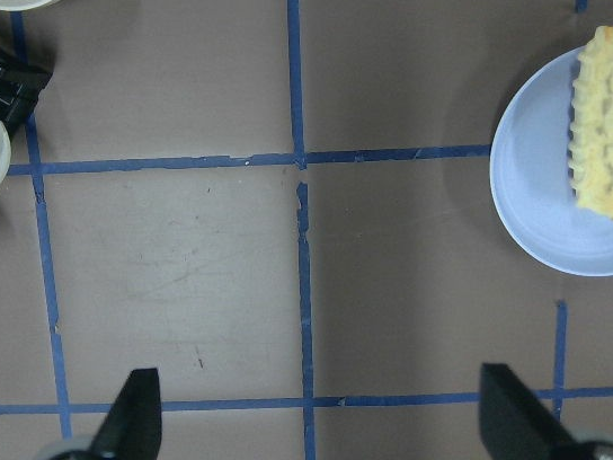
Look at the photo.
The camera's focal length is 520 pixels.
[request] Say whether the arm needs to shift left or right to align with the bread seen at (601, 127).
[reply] Right.
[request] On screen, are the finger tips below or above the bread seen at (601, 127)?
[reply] Below.
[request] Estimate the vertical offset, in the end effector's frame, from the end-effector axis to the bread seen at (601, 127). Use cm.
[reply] Up 7.9 cm.
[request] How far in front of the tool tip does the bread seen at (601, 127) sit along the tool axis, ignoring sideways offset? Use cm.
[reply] 28.4 cm.
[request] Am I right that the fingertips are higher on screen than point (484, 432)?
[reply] Yes.
